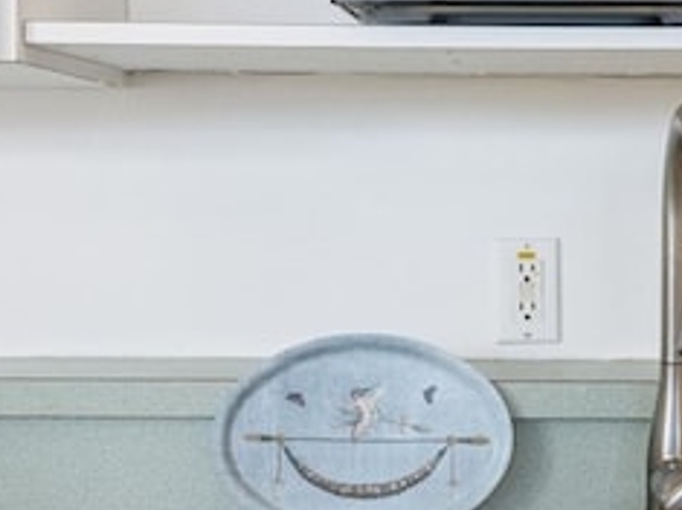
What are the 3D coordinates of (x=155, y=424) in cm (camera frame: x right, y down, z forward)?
(-18, 17, 145)

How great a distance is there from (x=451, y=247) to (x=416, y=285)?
0.17 feet

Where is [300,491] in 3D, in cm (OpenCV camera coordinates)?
(-4, 23, 141)

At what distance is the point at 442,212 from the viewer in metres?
1.48

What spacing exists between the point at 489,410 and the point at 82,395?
0.39 metres

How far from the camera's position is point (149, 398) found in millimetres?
1436

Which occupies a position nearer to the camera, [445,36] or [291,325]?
[445,36]

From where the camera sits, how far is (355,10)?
123 cm

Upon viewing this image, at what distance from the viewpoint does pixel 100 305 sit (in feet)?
5.04

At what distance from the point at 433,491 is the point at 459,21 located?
1.52 feet

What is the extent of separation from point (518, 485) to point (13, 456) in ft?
1.63

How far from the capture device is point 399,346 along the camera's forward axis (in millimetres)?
1407

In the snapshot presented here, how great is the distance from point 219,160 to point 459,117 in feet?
0.83

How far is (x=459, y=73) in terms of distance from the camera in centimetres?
145

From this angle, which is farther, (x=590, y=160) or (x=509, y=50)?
(x=590, y=160)

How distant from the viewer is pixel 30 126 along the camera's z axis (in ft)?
5.05

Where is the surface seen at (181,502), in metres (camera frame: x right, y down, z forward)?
(-0.15, 0.24, 1.46)

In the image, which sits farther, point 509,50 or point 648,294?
point 648,294

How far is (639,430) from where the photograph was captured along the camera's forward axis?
137cm

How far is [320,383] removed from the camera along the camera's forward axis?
1.41 meters

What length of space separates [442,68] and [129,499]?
524 millimetres
